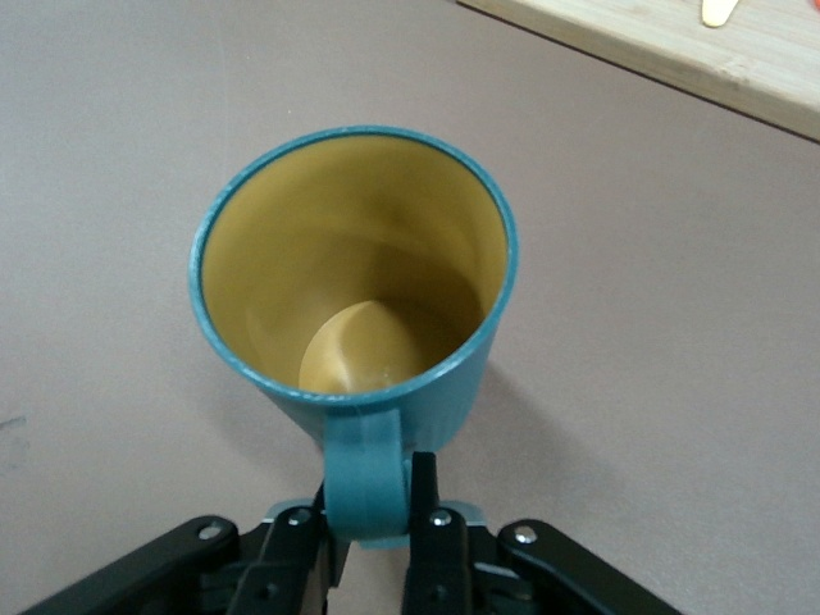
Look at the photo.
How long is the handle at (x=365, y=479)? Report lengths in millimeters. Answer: 29 millimetres
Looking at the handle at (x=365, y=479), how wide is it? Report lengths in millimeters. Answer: 18 millimetres
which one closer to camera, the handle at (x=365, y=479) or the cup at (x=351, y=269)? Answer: the handle
